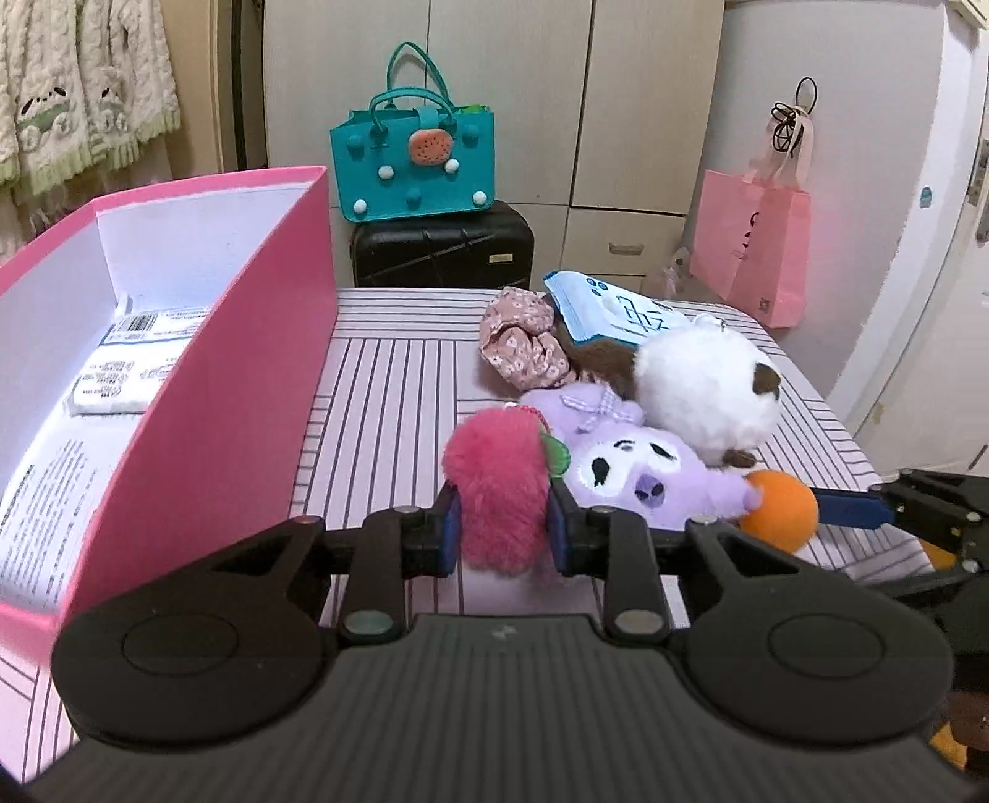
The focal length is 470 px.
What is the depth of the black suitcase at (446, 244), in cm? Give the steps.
Real span ≈ 35.7 cm
Opposite edges: (349, 244), (534, 244)
Span in pixels = 534 - 349 = 185 px
Distance from the camera = focal length × real span / span in pixels = 470 × 35.7 / 185 = 90.7 cm
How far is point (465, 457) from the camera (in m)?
0.144
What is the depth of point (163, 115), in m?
0.672
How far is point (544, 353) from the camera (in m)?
0.259
